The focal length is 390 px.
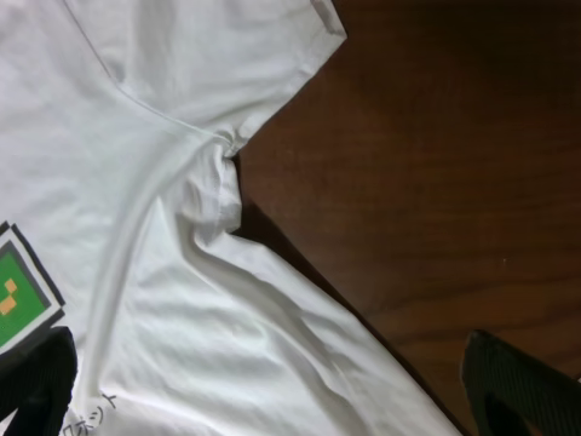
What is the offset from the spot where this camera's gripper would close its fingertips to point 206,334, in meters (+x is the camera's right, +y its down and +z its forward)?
(-0.050, 0.043, 0.162)

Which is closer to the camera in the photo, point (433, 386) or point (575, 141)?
point (575, 141)

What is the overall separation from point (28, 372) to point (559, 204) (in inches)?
9.64

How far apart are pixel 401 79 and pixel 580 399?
7.56 inches

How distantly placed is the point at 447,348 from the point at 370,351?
0.143 feet

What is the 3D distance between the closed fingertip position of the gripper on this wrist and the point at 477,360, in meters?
0.05

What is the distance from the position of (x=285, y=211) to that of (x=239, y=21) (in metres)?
0.12

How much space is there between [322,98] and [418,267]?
113 mm

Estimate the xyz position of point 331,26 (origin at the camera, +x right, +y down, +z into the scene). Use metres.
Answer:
(0.023, -0.111, 0.228)

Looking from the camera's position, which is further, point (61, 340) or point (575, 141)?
point (575, 141)

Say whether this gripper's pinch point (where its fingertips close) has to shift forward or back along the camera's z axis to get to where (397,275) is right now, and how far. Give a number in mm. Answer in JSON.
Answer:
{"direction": "forward", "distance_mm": 140}

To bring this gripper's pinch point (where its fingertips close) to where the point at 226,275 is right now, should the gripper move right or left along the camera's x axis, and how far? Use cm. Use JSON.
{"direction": "left", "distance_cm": 3.5}

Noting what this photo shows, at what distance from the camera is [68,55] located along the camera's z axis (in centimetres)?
25.7

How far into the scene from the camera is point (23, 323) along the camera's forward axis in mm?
283

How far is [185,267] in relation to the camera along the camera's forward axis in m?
0.25

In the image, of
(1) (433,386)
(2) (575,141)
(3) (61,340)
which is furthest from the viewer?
(1) (433,386)

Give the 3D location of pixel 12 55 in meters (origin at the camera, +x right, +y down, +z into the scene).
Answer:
(-0.196, -0.115, 0.264)

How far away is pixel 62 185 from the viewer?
0.870 feet

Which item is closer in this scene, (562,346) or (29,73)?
(562,346)

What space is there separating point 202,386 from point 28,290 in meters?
0.15

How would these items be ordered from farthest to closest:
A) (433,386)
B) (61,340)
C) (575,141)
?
(433,386) → (575,141) → (61,340)

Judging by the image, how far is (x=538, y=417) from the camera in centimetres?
7.3

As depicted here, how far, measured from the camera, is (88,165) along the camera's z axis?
26.1cm

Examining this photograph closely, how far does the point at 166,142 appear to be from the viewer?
0.25 metres

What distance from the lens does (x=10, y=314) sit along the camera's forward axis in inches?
11.19

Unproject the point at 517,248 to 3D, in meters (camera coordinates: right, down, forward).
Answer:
(0.125, 0.017, 0.222)

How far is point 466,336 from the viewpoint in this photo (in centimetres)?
23.2
